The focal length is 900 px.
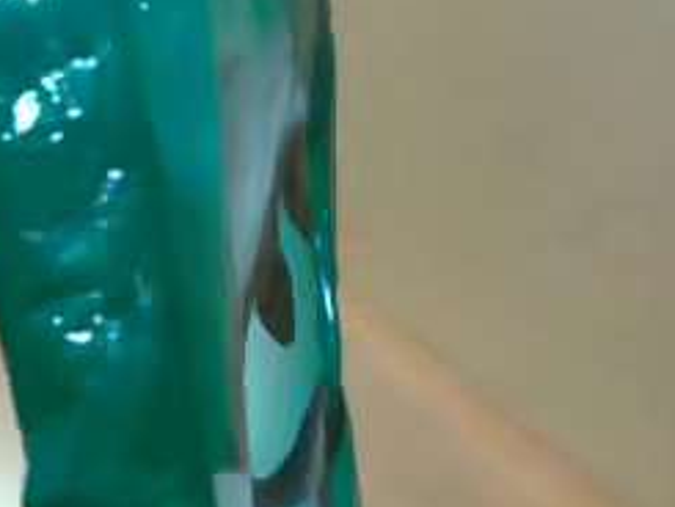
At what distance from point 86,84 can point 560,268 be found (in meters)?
0.49

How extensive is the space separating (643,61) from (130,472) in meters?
0.45

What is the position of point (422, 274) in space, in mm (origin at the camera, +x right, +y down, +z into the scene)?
(53, 14, 607)

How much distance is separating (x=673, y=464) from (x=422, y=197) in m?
0.21

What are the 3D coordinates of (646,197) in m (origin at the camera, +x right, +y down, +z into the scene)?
(0.150, -0.028, 0.474)

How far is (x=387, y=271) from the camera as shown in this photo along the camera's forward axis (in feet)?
2.08

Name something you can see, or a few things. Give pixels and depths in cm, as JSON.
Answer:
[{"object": "packet", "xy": [144, 265], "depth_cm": 5.6}]

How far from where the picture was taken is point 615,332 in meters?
0.50

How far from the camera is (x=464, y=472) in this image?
52.3 centimetres

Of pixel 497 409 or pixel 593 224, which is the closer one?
pixel 593 224

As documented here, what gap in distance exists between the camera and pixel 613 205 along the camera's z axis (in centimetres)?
49.0

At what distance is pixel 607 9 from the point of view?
0.47 meters

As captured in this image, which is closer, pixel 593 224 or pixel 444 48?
pixel 593 224

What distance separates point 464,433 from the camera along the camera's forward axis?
55.4 centimetres

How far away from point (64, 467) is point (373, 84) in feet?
1.85

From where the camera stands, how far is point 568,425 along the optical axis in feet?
1.77

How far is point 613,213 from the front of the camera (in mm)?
491
